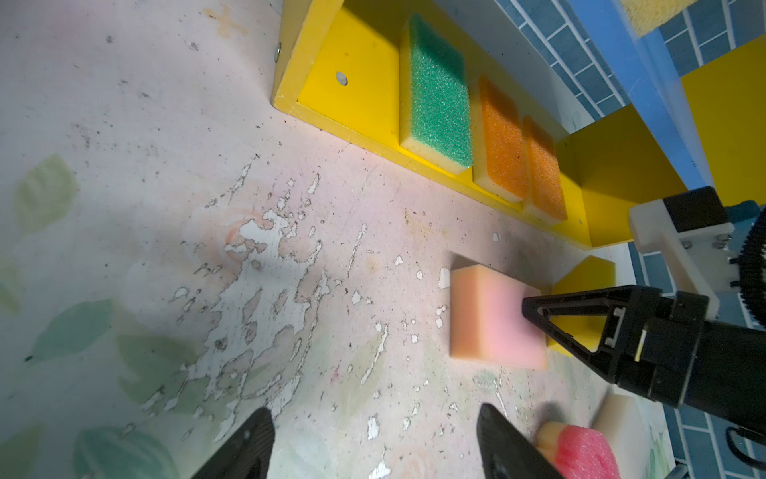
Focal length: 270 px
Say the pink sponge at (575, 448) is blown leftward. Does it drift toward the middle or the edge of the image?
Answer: the middle
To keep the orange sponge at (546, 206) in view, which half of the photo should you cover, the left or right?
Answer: left
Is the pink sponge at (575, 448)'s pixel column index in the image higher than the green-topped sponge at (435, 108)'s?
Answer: yes
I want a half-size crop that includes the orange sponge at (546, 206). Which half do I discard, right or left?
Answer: left
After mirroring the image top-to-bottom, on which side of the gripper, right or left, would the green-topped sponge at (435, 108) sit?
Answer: right
